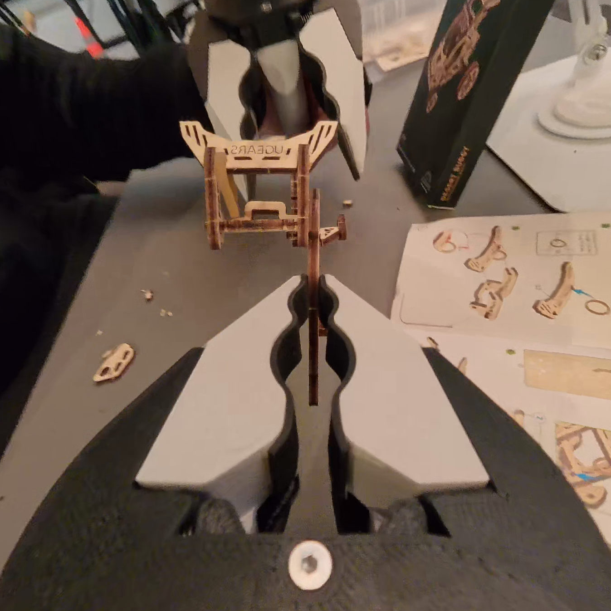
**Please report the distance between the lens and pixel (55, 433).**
~243 mm

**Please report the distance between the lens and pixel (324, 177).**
~358 mm

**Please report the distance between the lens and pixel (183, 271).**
~322 mm

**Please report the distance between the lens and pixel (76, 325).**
~315 mm

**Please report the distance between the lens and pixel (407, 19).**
~429 mm

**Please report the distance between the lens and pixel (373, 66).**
~472 mm

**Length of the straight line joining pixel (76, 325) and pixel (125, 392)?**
~106 mm

